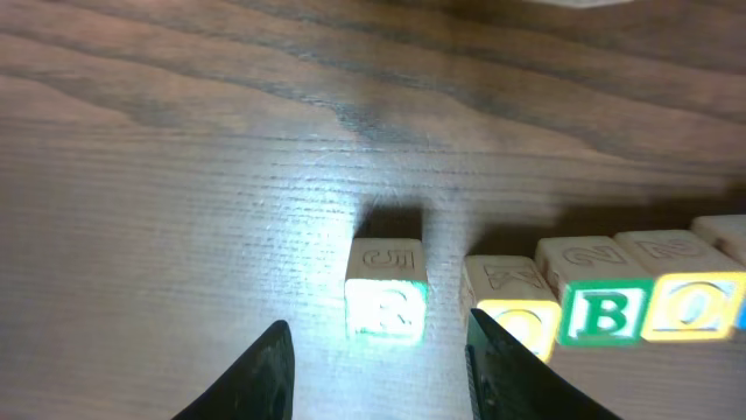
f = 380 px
Q1. Where does the cube at pixel (504, 285) sit laterally compared with the fingertips? I need it in millimetres.
A1. Best guess: 50 mm right.

Q2. Checking: how far is the cube at pixel (504, 285) from my camera right now? I need it in millimetres.
A2. Its depth is about 141 mm.

